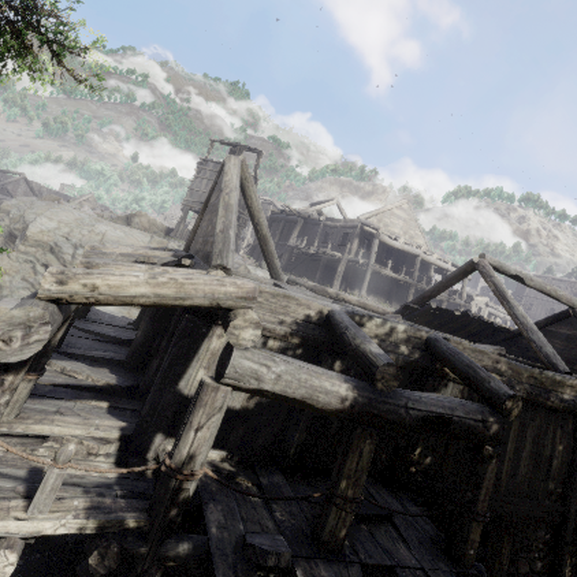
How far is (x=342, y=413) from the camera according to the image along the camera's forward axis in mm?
6115

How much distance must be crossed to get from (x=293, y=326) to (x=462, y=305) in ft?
103

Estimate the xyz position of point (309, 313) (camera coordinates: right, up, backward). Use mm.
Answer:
(423, -439, -8287)

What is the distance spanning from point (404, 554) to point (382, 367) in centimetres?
281

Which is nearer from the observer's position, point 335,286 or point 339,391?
point 339,391

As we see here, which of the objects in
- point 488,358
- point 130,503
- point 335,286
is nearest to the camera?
point 130,503

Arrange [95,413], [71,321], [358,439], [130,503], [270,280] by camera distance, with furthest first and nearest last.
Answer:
[270,280]
[71,321]
[95,413]
[358,439]
[130,503]

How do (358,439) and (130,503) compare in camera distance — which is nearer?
(130,503)

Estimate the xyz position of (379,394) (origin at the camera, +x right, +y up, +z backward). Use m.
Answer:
(1.31, -1.48, -6.33)

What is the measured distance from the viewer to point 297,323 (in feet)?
26.8

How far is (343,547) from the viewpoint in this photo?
21.0 feet

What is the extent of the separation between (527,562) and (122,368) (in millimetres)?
10452

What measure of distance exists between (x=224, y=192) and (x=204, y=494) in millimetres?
6448

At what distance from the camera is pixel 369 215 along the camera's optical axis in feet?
106

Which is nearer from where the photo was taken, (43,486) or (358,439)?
(43,486)

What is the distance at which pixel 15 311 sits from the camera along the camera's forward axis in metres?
4.75

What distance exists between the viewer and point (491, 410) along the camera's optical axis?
22.9 feet

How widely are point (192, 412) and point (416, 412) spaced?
3.13m

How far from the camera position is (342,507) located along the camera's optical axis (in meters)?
6.16

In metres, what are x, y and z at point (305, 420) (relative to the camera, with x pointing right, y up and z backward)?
(0.34, -2.35, -8.20)

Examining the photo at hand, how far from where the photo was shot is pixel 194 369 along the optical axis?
7740 mm

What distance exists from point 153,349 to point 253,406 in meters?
3.81

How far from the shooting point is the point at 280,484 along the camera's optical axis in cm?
754
